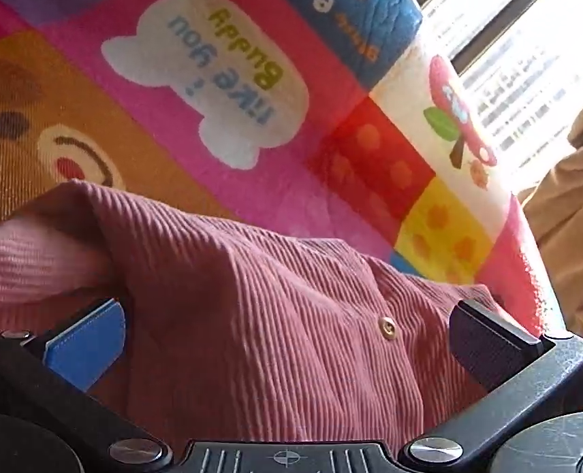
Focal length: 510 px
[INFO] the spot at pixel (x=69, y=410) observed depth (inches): 2.8
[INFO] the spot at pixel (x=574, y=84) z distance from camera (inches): 88.3
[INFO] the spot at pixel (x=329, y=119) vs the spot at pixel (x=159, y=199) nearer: spot at pixel (x=159, y=199)
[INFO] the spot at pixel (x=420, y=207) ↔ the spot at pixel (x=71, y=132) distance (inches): 11.8
